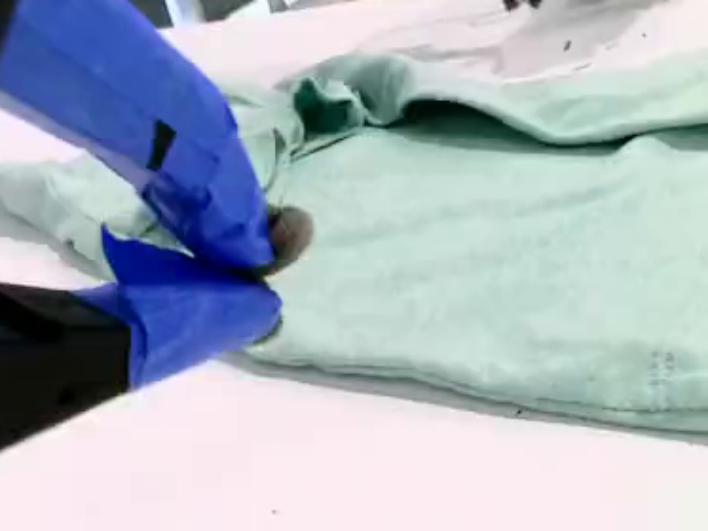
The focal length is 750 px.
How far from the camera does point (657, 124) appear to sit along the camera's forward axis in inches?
13.71

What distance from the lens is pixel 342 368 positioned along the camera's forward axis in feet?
0.835

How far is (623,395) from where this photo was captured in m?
0.216

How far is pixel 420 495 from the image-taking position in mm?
202

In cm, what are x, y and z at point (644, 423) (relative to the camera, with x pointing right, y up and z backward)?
(8.1, -4.4, -20.9)

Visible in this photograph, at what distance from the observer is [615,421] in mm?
213

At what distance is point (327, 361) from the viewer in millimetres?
256

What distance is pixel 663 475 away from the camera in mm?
192

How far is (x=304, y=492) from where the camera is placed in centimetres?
21.1

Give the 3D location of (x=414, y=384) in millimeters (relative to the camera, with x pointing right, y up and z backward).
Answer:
(20, -39, -244)

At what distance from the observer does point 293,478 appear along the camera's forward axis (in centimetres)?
21.6
